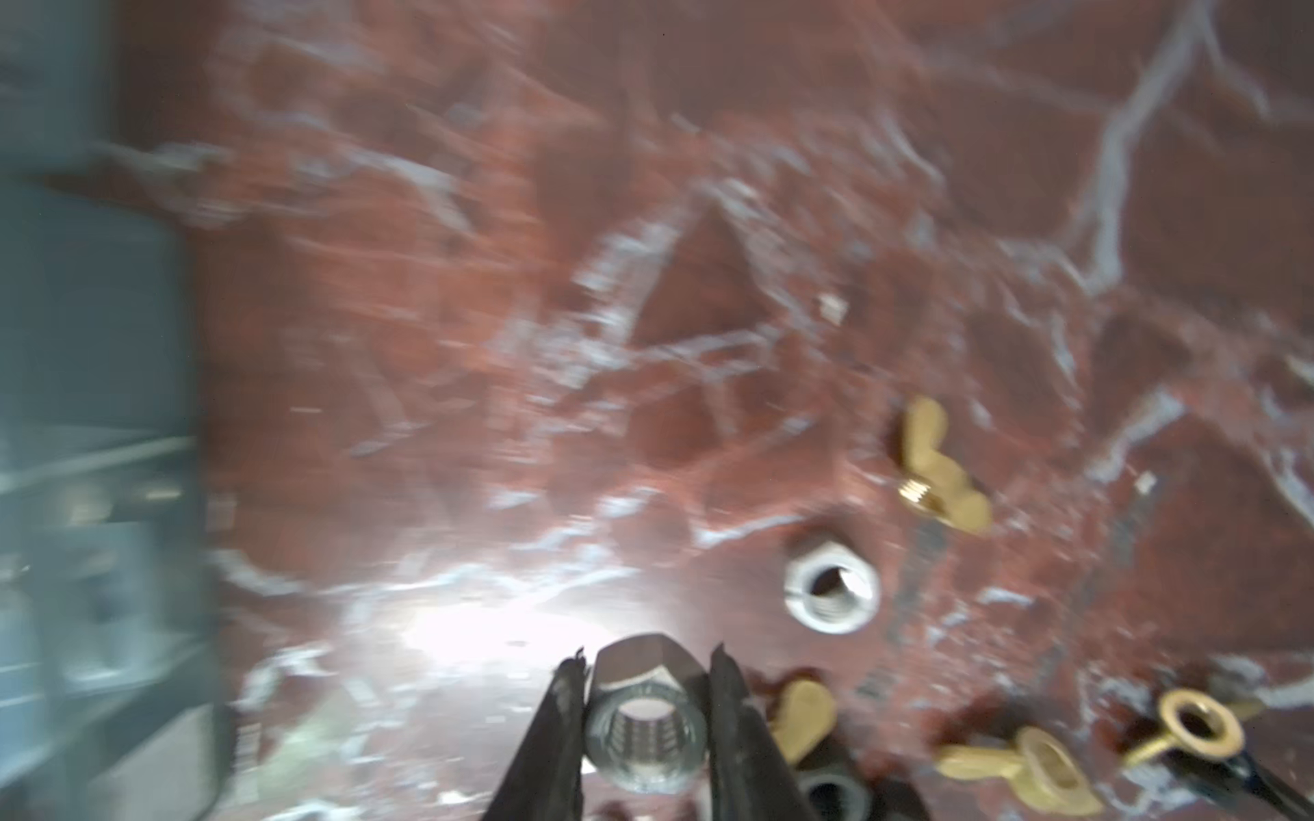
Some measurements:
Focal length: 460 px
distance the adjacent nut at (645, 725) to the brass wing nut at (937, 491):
9.5 centimeters
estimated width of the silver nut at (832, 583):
3.0 centimeters
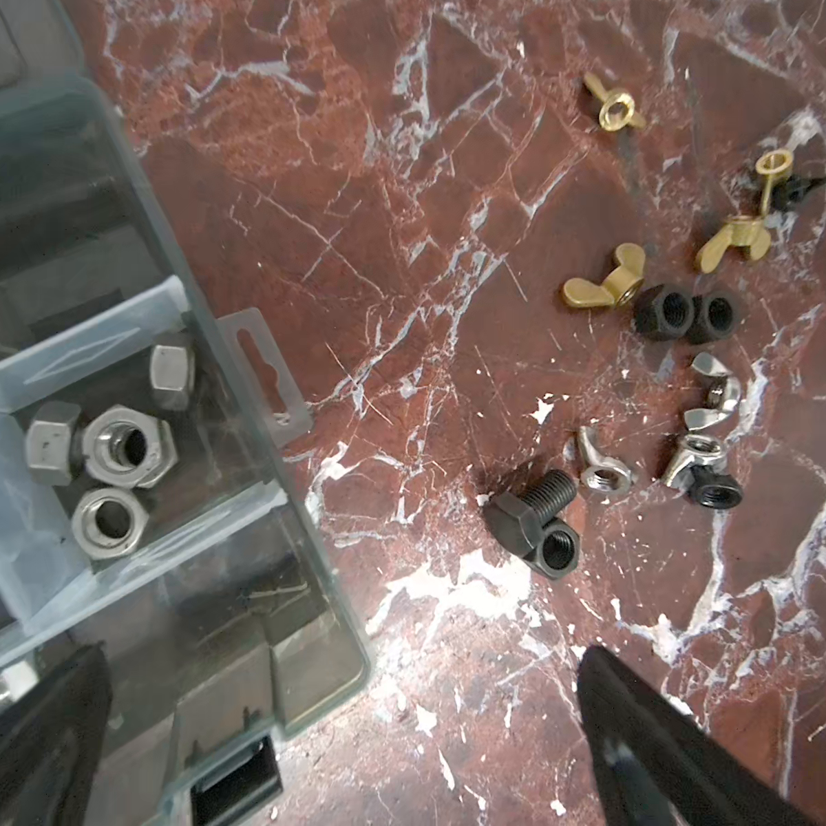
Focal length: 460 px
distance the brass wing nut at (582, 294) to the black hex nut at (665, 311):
5.3 centimeters
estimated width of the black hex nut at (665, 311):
2.9 centimeters
